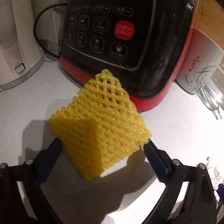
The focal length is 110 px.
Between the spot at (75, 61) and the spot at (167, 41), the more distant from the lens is the spot at (75, 61).
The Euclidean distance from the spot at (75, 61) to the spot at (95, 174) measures 13.8 cm.
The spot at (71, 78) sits 17.1 cm from the camera.
